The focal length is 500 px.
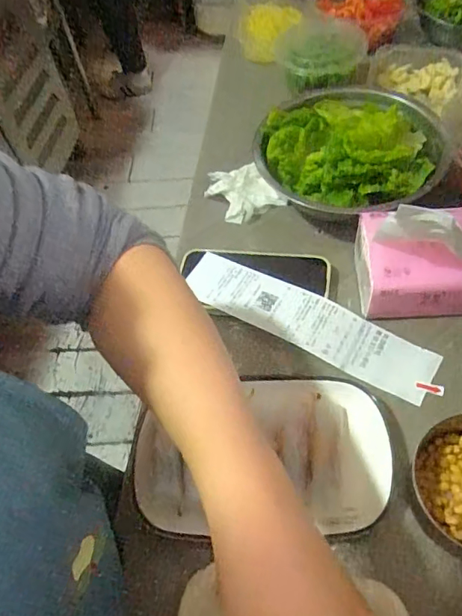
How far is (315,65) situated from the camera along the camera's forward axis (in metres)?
0.57

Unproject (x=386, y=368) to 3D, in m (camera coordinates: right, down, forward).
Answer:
(0.137, 0.053, 0.437)

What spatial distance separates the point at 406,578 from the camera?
34.8 cm

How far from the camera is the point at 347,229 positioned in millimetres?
512

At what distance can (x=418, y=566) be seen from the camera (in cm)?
35.1

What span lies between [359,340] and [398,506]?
0.476 ft

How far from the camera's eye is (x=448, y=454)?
1.241ft

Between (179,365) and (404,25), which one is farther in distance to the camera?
(404,25)

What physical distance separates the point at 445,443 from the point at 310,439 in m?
0.10

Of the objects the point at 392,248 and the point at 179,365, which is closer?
the point at 179,365

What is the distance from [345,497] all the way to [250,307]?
0.620ft

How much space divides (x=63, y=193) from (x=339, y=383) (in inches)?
10.01

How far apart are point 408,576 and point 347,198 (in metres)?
0.34

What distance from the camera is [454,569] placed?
34.5 centimetres

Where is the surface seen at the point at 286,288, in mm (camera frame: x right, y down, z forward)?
(54, -19, 478)

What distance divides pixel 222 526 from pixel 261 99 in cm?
67.6

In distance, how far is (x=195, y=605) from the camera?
12.94 inches

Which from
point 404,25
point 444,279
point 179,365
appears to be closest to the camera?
point 179,365

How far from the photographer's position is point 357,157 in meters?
0.48

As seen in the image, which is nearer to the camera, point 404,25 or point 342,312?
point 342,312

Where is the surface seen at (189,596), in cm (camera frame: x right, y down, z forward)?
(-2.7, 19.2, 33.1)

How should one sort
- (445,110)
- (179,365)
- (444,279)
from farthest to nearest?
(445,110), (444,279), (179,365)

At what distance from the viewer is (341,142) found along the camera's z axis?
1.632 ft
